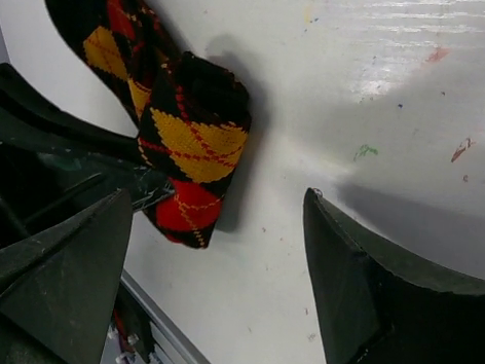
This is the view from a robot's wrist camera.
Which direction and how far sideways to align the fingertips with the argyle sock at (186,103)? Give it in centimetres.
About 1.3 cm left, I think.

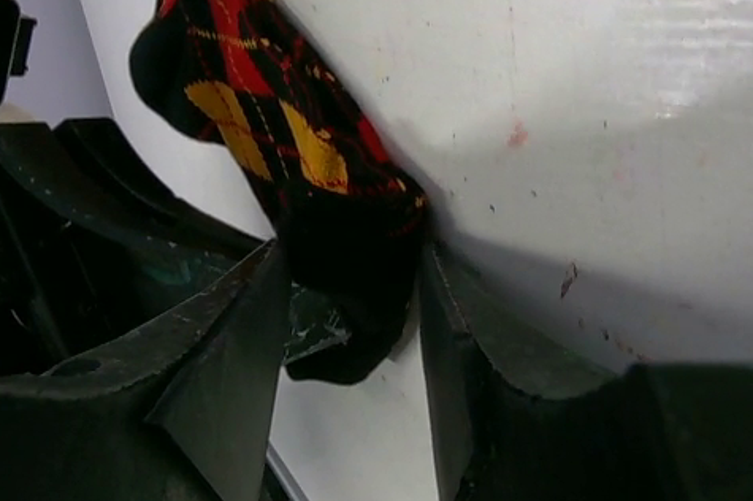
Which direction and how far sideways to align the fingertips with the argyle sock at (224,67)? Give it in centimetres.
About 4.6 cm left, I think.

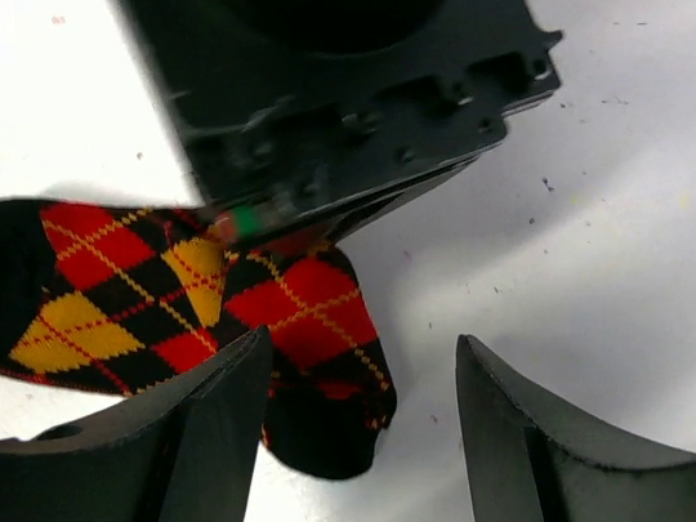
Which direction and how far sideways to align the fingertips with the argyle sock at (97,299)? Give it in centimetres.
About 10.9 cm left, I think.

